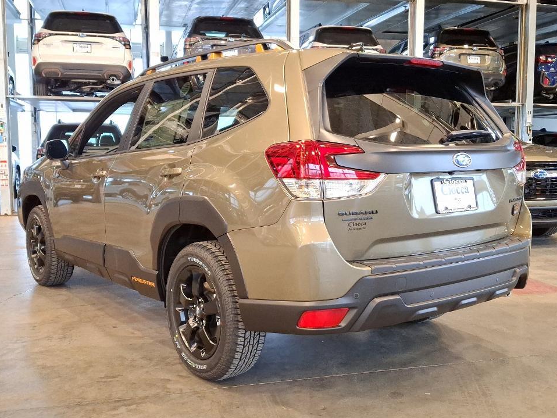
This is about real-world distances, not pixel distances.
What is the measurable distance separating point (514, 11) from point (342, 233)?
11.6 m

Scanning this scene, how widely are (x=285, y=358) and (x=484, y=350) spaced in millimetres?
1130

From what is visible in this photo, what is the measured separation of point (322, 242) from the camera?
2.16 m

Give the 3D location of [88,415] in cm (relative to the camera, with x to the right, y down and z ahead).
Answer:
(-80, 88, 237)

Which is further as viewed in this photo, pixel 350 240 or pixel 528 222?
pixel 528 222

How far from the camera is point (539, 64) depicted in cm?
1127

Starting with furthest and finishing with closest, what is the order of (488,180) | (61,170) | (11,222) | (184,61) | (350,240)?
(11,222), (61,170), (184,61), (488,180), (350,240)

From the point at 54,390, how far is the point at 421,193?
190 cm

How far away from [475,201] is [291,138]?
0.93 metres

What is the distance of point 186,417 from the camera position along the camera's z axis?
93.1 inches

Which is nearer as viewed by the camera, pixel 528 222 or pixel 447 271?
pixel 447 271

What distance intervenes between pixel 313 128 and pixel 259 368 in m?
1.35

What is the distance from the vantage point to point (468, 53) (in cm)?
966

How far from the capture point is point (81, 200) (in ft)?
12.4

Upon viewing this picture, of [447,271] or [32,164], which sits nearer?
[447,271]

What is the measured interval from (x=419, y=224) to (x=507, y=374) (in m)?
1.05

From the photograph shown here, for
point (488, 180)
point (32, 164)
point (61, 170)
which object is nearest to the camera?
point (488, 180)

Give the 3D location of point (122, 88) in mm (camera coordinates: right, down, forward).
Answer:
(-990, -767, 3569)

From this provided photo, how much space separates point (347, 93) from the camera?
2.42 m

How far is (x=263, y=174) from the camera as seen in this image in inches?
90.2

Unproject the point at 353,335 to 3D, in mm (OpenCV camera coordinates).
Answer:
(458, 768, 3419)

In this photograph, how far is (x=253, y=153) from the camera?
237 centimetres

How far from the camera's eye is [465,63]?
31.4 feet
